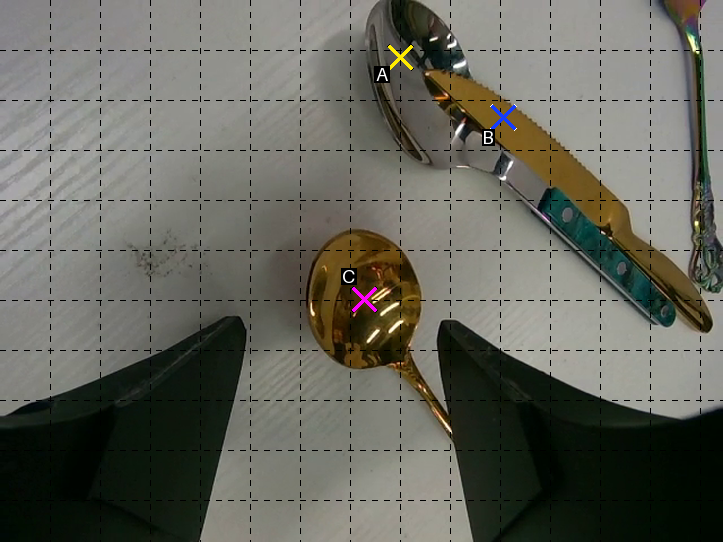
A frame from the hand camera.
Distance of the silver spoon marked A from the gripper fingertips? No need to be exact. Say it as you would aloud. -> nine centimetres
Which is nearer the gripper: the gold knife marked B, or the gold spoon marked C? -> the gold spoon
